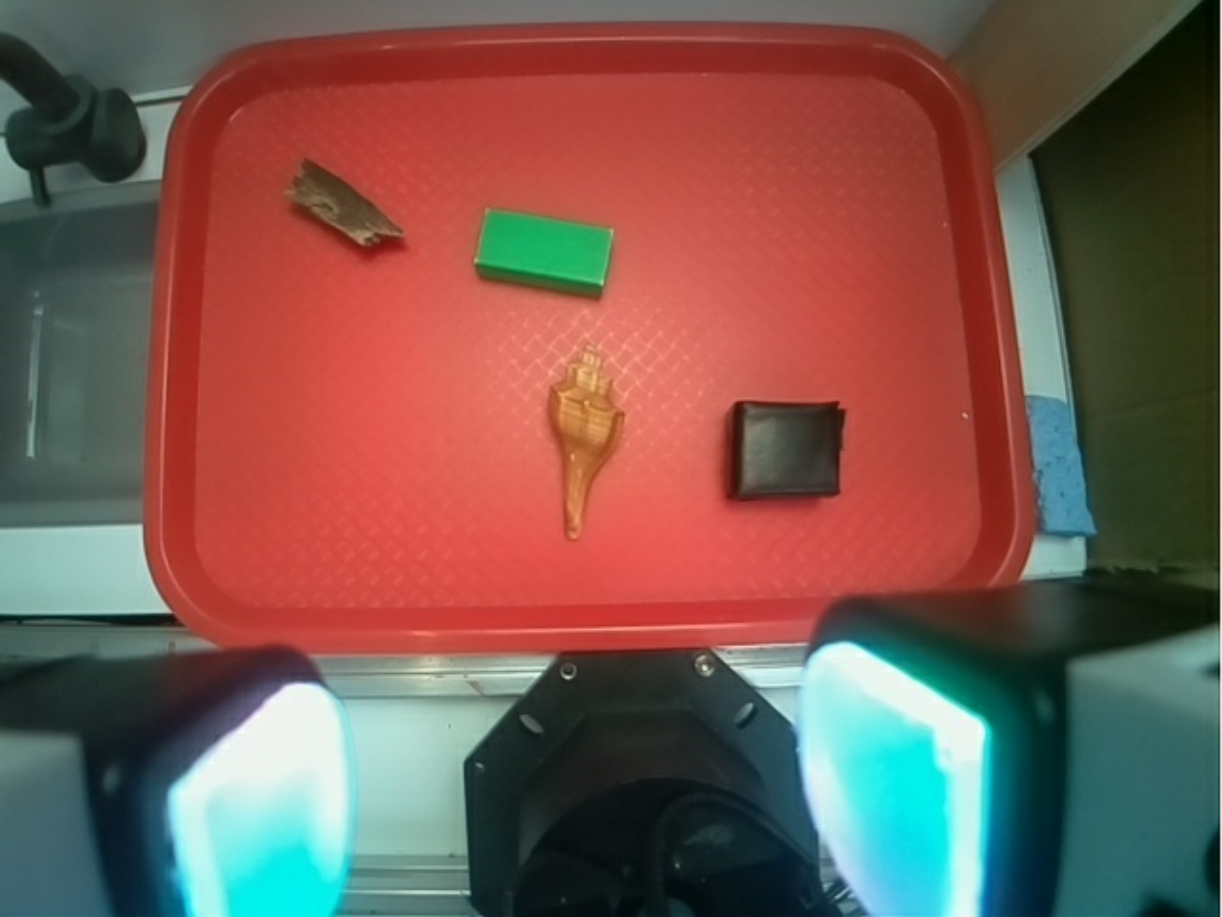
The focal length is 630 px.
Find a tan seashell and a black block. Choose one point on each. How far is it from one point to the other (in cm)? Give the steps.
Tan seashell: at (587, 440), depth ~ 27.5 cm
Black block: at (787, 449), depth ~ 27.3 cm
Gap across the image ~ 8.7 cm
Depth gap = 27.5 - 27.3 = 0.2 cm
Distance = sqrt(gap across the image**2 + depth gap**2) = sqrt(8.7**2 + 0.2**2) = 8.7 cm
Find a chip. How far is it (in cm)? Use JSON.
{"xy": [346, 209], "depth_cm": 29.0}
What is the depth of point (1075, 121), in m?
0.274
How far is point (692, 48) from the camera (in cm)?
30.0
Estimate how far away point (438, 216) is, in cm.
30.4
